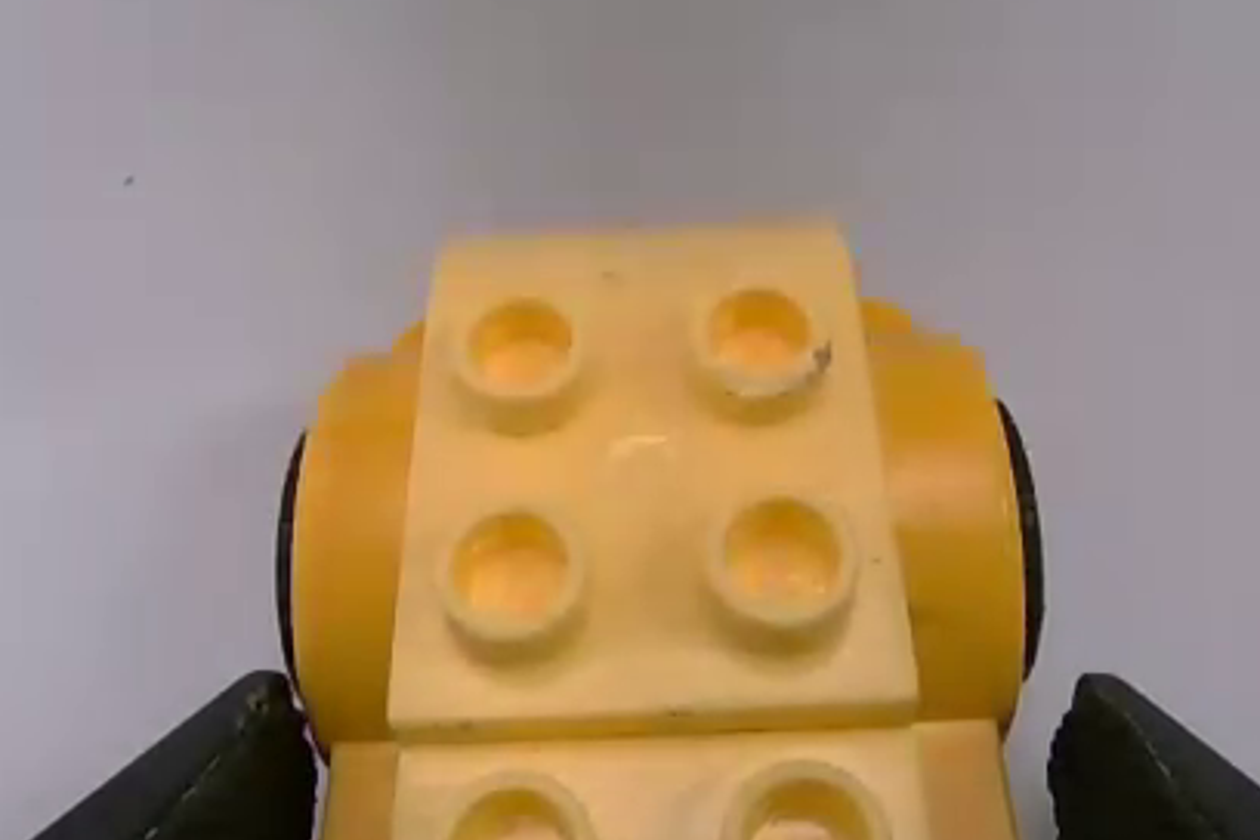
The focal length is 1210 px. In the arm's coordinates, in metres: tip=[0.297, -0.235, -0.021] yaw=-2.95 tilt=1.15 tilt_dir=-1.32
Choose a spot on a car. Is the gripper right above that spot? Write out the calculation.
Car: at (656, 486)
Spot straight below the gripper: (671, 745)
Offset right in the image ≈ 0.002 m
Offset up in the image ≈ 0.010 m
Image right, in the arm's axes = (cos(yaw), sin(yaw)) = (cos(-2.95), sin(-2.95)) = (-0.982, -0.190)
Image up, in the arm's axes = (-sin(yaw), cos(yaw)) = (0.190, -0.982)
Move = offset right × image right + offset up × image up = 0.002 × (-0.982, -0.190) + 0.010 × (0.190, -0.982) = (0.000, -0.010) m
Target = tip + move = (0.297, -0.235) + (0.000, -0.010) = (0.297, -0.245) m
Distance to move = √(0.000² + (-0.010)²) = 0.010 m
Lined up (within 0.02 m)? 0.010 < 0.02, so yes
